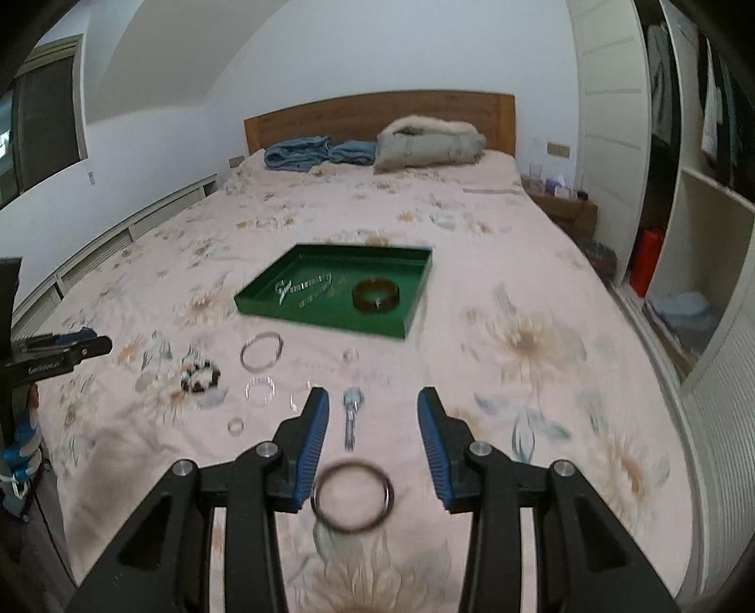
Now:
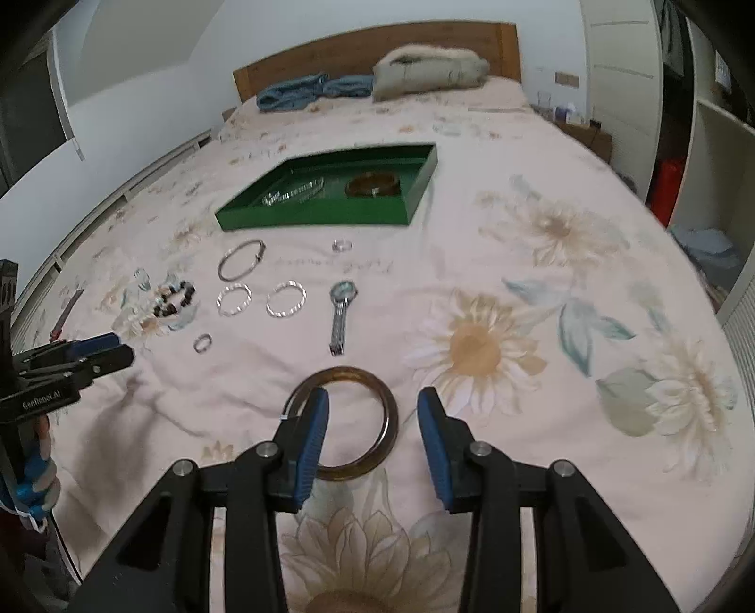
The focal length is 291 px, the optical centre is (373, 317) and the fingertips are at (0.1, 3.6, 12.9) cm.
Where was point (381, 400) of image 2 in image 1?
[382, 483]
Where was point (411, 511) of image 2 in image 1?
[402, 555]
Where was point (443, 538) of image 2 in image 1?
[423, 571]
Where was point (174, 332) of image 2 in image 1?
[205, 410]
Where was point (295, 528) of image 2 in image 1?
[323, 567]
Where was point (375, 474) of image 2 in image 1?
[378, 533]
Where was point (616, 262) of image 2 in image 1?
[572, 373]
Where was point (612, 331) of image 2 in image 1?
[555, 435]
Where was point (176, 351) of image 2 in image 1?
[210, 429]
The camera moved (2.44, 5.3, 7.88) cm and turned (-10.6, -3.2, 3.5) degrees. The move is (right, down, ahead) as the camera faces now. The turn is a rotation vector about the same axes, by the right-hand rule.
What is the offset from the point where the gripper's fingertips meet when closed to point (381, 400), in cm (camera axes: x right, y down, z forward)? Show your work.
Same point in image 1: (382, 483)
Lens distortion: too large to triangulate
Estimated depth ≈ 17.6 cm
Right of the camera = (x - centre x) * depth / focal length = (381 - 373) * 17.6 / 291 = 0.5 cm
Down from the camera = (y - centre y) * depth / focal length = (400 - 317) * 17.6 / 291 = 5.0 cm
Offset = (right, down, depth) - fingertips = (0.5, 5.0, 17.6) - (0.1, 3.6, 12.9) = (0.4, 1.4, 4.7) cm
Would closing now pinch that exact spot? no
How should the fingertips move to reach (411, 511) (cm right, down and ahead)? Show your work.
Same point in image 1: (402, 555)
Lens distortion: too large to triangulate
Estimated depth ≈ 12.6 cm
Right of the camera ≈ 1.9 cm
Down from the camera ≈ 10.1 cm
Offset = (right, down, depth) - fingertips = (1.9, 10.1, 12.6) - (0.1, 3.6, 12.9) = (1.8, 6.5, -0.3) cm
Would closing now pinch that exact spot? no
